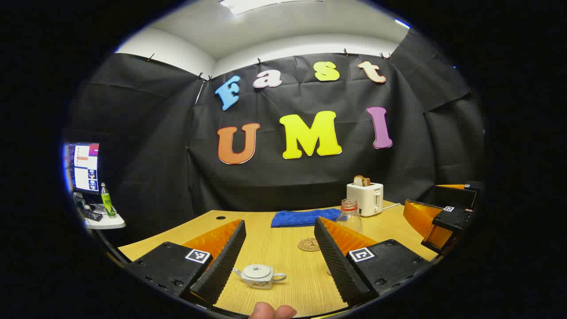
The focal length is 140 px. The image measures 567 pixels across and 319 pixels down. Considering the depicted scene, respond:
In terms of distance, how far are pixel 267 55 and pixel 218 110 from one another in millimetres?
843

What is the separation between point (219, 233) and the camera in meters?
0.101

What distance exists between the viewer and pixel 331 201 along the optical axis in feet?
2.349

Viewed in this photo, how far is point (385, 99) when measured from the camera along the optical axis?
63.9cm

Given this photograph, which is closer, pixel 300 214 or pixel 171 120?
pixel 300 214

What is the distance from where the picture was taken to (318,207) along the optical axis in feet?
2.374

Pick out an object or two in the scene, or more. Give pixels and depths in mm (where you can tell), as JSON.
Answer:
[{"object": "monitor", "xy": [82, 166]}, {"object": "round brown coaster", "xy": [309, 245], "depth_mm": 359}, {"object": "green bottle", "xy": [106, 200]}, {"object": "white toaster", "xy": [366, 198], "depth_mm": 501}, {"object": "blue cloth", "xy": [305, 217], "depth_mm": 567}, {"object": "small white teapot", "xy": [259, 275]}]

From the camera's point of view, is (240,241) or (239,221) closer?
(240,241)

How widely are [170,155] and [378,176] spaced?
1313 millimetres

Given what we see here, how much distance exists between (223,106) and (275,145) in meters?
0.585

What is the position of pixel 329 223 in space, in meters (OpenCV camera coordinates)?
(0.048, 0.072, 0.126)

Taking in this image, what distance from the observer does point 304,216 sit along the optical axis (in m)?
0.578

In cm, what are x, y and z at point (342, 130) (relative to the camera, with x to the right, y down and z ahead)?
(34.2, -20.0, 74.0)

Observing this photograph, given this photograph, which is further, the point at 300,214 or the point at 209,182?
the point at 209,182

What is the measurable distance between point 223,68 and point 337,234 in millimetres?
1808

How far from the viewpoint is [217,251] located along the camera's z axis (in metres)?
0.072

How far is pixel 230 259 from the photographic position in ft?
0.249

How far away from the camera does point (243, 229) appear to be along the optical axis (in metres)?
0.128
